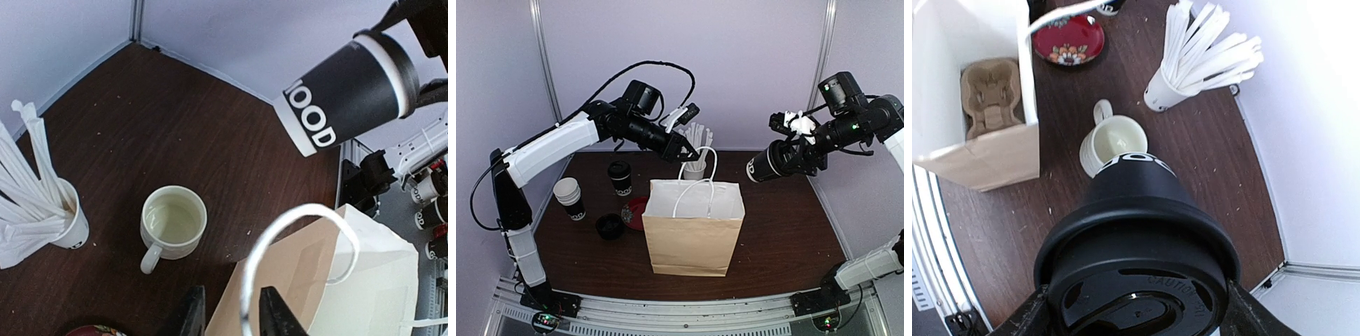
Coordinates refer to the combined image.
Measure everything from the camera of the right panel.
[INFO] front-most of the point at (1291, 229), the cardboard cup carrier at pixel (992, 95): The cardboard cup carrier at pixel (992, 95)
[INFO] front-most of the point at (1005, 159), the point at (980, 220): The point at (1005, 159)
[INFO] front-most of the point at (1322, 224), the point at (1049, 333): The point at (1049, 333)
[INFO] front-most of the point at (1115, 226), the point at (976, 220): The point at (1115, 226)
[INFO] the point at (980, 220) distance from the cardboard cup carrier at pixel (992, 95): 22.0 cm
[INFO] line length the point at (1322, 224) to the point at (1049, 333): 66.7 cm
